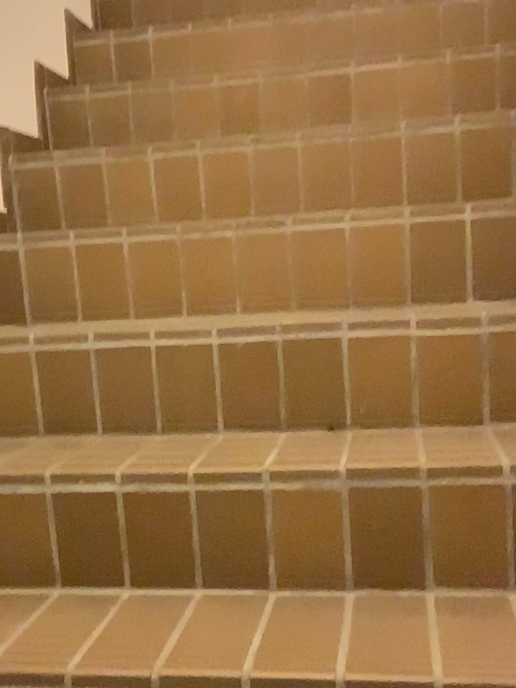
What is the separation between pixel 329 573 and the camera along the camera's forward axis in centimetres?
149

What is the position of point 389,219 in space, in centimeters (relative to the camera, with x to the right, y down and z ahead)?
(25, -24, 210)

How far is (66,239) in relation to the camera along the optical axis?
2.09m

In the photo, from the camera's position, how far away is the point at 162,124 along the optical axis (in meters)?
2.50

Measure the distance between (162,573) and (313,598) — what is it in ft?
0.71

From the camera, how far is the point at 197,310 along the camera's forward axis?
1.95 m

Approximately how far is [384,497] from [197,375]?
419 mm

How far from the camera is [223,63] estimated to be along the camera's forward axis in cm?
273

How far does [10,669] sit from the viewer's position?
129cm

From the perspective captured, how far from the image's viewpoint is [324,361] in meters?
1.75

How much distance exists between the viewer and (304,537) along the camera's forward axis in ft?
4.89

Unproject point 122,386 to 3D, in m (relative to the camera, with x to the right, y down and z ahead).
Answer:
(-0.23, 0.07, 1.79)

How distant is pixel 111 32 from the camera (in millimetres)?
2954

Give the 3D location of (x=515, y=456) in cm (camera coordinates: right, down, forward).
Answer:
(36, 16, 154)
